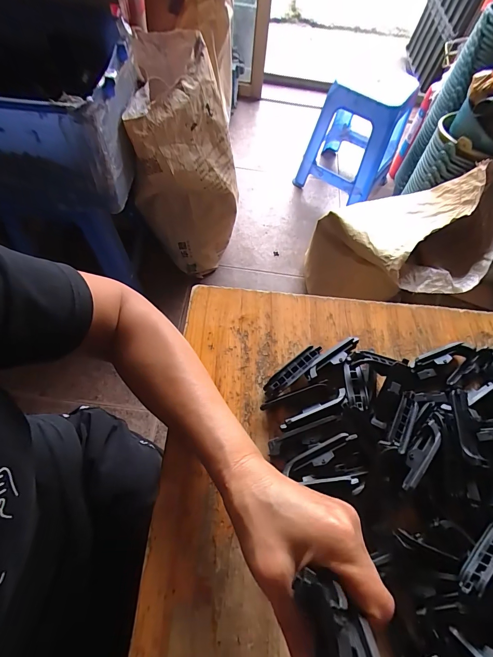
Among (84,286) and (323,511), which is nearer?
(323,511)

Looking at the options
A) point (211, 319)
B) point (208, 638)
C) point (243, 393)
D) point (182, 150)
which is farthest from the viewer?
point (182, 150)

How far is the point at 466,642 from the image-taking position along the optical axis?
0.792 feet

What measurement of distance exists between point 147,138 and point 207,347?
0.64 metres

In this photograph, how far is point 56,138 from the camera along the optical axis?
1.997 feet

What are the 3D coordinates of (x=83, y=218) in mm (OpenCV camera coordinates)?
(-401, -272, 814)

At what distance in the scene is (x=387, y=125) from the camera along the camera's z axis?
1.29 meters

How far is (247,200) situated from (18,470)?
1446 millimetres

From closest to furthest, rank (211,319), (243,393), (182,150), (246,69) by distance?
(243,393), (211,319), (182,150), (246,69)

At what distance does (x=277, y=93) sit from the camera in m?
1.76

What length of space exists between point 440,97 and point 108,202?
126.3 centimetres

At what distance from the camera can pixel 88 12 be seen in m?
0.69

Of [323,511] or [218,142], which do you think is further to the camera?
[218,142]

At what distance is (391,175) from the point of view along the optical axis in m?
1.65

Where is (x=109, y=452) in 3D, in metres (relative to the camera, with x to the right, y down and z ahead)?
(-0.163, 0.148, 0.393)

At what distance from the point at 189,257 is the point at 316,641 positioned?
1.15 meters

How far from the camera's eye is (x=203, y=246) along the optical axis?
1170 millimetres

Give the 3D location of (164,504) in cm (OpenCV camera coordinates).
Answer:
(-6.9, 15.0, 28.1)

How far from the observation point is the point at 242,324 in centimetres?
36.9

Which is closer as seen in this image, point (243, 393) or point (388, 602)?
point (388, 602)

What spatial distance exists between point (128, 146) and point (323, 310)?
668mm

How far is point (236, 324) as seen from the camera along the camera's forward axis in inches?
14.51

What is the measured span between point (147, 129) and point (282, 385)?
2.321 feet
